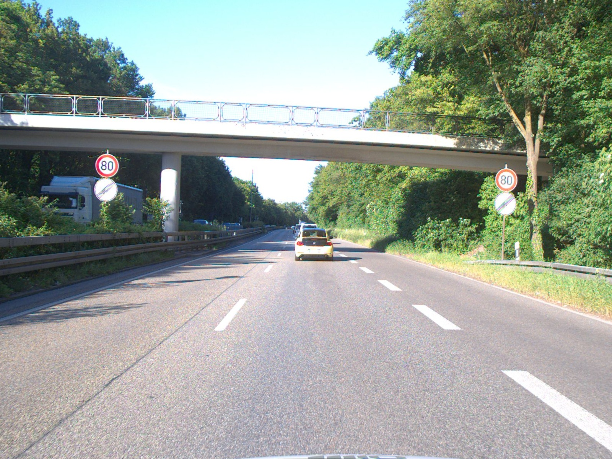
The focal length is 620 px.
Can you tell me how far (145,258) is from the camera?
77.3 feet

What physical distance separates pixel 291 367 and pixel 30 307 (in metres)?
6.75

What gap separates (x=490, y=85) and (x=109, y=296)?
1700cm

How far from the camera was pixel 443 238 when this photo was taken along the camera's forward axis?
123 ft

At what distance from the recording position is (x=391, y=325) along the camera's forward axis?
32.8 feet

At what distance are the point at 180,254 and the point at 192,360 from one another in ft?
80.8

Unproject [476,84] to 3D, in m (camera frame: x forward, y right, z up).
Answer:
(24.92, 6.95, 5.63)

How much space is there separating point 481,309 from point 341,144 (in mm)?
19950

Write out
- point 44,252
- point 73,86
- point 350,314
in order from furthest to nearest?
point 73,86 > point 44,252 > point 350,314

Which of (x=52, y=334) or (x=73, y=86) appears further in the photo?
(x=73, y=86)

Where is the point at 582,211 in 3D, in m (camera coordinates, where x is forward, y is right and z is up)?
(19.50, 8.85, 0.56)

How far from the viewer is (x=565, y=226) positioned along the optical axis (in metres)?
24.1

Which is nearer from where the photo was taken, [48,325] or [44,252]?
[48,325]

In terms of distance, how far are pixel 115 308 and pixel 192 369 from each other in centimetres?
537

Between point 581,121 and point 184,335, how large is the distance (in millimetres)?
16034

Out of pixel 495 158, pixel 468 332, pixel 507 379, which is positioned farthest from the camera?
pixel 495 158

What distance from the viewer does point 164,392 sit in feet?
19.1

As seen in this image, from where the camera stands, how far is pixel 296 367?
691cm

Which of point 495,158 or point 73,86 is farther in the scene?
point 73,86

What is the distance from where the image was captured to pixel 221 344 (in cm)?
832

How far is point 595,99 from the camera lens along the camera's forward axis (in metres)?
22.5

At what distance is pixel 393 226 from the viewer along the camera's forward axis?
4969 cm

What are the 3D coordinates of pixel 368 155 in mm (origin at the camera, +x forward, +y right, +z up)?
(32762, 3328, 3758)
